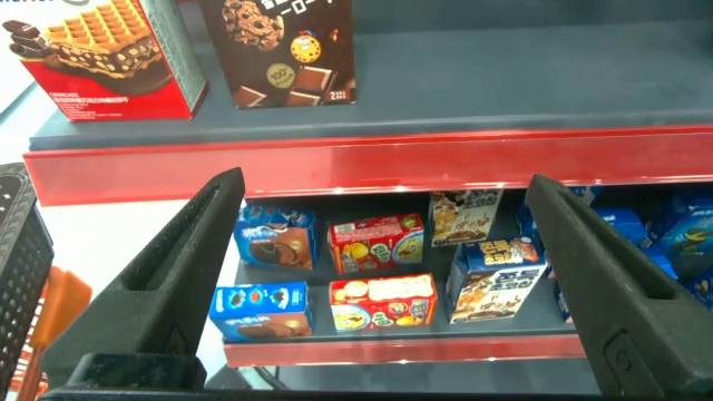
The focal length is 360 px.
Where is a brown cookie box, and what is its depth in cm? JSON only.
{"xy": [283, 50], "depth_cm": 22.7}
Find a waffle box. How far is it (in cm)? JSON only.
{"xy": [106, 56], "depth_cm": 21.8}
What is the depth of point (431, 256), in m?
0.589
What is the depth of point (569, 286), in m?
0.100
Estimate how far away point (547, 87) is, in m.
0.264
